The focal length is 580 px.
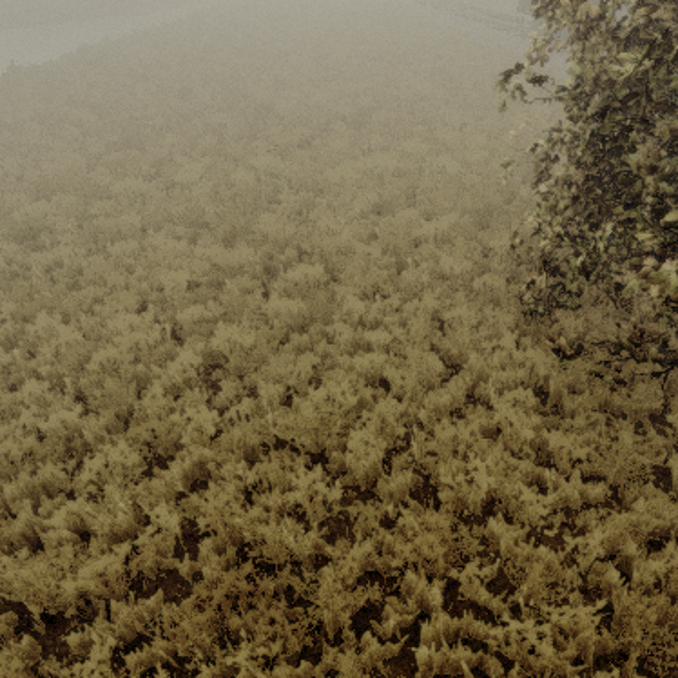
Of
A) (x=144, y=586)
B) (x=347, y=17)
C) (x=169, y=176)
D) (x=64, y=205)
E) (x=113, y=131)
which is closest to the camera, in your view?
(x=144, y=586)

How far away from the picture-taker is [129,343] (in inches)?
335

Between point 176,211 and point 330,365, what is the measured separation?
6.96 meters

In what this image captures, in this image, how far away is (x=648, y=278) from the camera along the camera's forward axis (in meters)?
5.40

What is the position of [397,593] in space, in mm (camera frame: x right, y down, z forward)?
(559, 2391, 5212)

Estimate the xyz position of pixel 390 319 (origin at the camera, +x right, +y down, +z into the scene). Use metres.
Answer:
(0.81, -0.26, 8.75)

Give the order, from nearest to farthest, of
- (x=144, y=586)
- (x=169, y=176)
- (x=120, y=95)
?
(x=144, y=586) → (x=169, y=176) → (x=120, y=95)

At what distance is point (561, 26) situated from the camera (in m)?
7.02

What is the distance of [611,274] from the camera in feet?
22.8

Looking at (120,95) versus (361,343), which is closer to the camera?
(361,343)

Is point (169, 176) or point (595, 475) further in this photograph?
point (169, 176)

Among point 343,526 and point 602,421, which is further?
point 602,421

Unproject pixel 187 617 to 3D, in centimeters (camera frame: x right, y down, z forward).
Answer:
(-133, 249, 517)

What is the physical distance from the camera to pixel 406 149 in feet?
50.0

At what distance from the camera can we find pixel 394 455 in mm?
6731

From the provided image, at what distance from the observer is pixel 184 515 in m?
6.07

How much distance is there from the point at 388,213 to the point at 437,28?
981 inches

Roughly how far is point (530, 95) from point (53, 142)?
47.7 feet

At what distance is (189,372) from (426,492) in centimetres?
375

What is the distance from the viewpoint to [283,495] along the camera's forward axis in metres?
6.00

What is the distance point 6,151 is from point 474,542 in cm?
1833
